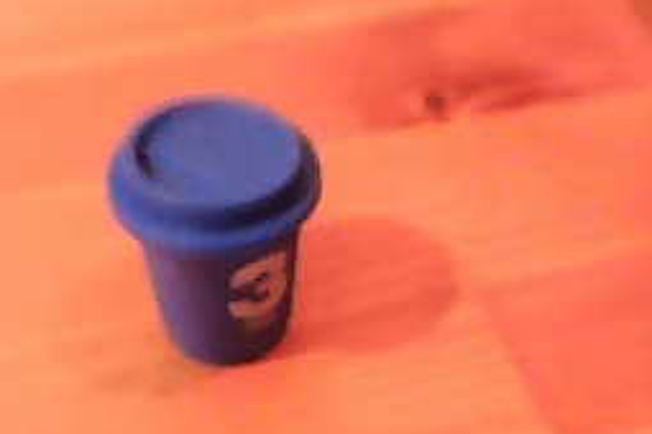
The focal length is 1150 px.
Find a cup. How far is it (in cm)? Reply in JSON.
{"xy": [213, 179], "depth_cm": 17.7}
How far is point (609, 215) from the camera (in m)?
0.24
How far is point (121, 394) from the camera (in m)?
0.20
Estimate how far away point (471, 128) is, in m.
0.26
